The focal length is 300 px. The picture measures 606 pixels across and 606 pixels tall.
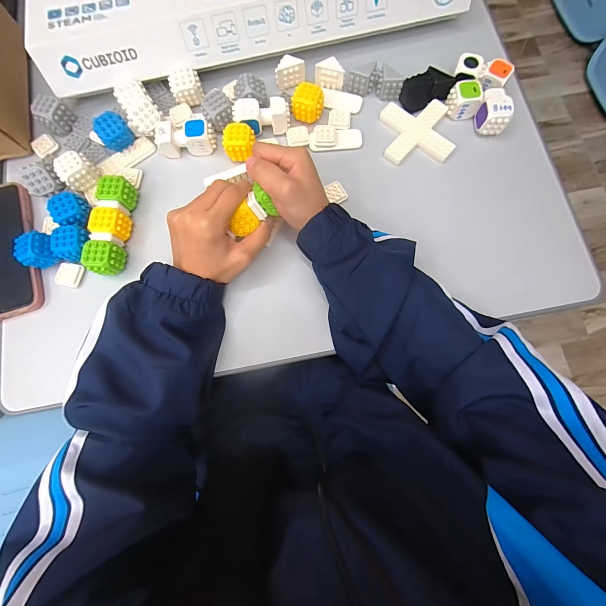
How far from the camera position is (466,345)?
0.270m

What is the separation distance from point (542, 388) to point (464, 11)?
1.573 ft

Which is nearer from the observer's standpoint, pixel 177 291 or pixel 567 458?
pixel 567 458

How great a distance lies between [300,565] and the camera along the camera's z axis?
21.6cm

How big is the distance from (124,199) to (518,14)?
5.731ft

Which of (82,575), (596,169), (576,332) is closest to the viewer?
(82,575)

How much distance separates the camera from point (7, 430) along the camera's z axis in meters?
0.605

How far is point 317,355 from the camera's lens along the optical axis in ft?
1.101

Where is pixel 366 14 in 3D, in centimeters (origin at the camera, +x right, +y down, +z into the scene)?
(8.0, -36.7, 37.6)

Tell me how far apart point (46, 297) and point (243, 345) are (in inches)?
9.55

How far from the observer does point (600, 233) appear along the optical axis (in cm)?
101.2

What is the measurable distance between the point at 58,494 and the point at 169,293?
18.9cm

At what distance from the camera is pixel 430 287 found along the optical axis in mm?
292

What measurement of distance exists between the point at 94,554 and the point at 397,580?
216 millimetres

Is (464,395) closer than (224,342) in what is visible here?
Yes

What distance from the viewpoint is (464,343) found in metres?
0.271

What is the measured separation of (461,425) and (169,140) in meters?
0.442

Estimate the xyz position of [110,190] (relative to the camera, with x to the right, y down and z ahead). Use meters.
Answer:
(-0.221, -0.130, 0.339)

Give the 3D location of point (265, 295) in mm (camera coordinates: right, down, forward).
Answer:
(-44, -9, 349)

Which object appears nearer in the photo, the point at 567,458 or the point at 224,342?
the point at 567,458

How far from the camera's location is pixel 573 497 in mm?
185

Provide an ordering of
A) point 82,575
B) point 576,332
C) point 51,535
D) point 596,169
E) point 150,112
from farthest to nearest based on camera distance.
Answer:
point 596,169 > point 576,332 > point 150,112 > point 51,535 > point 82,575

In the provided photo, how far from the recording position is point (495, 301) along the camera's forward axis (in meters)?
0.341
